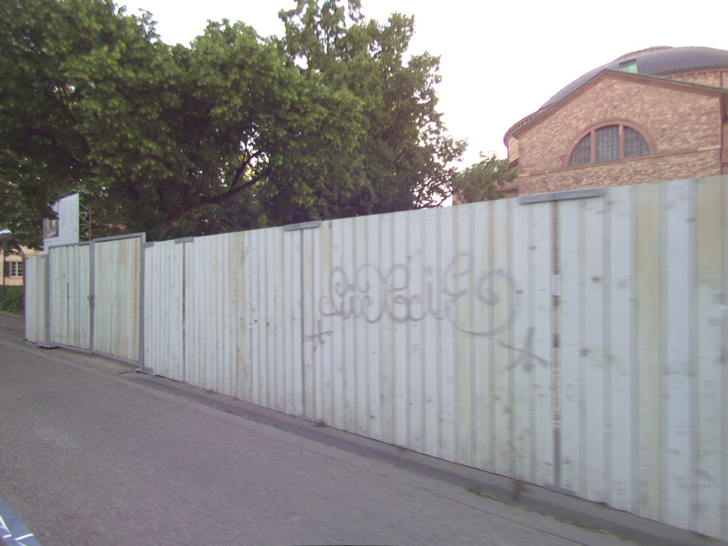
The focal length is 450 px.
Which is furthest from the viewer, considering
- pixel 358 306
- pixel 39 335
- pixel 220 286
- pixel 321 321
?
pixel 39 335

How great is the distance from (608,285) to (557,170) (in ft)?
150

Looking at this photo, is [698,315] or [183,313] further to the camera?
[183,313]

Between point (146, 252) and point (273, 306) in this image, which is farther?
point (146, 252)

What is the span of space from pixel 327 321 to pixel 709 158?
145 feet

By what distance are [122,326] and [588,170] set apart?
4404 cm

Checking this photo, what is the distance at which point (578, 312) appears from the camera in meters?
3.06

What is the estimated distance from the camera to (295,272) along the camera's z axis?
4.74 metres

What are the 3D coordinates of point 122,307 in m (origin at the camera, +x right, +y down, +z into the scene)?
(-4.19, 0.59, 7.71)

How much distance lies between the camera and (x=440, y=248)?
3.69m

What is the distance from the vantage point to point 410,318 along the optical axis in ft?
12.7

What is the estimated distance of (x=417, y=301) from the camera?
3.83 meters

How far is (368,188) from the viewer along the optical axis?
63.3 feet

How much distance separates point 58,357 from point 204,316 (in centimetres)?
519

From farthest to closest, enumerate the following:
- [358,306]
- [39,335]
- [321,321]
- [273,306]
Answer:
1. [39,335]
2. [273,306]
3. [321,321]
4. [358,306]

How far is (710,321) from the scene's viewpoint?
264 cm

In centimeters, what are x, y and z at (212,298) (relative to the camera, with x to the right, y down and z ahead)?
(-196, 32, 578)

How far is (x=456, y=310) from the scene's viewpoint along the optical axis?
359 centimetres

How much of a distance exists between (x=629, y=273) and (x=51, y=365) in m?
9.33

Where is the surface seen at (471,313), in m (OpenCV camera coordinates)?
(0.82, 0.30, 3.51)

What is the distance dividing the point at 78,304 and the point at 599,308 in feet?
30.6

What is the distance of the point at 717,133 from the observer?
266cm

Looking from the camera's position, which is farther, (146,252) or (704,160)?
(704,160)
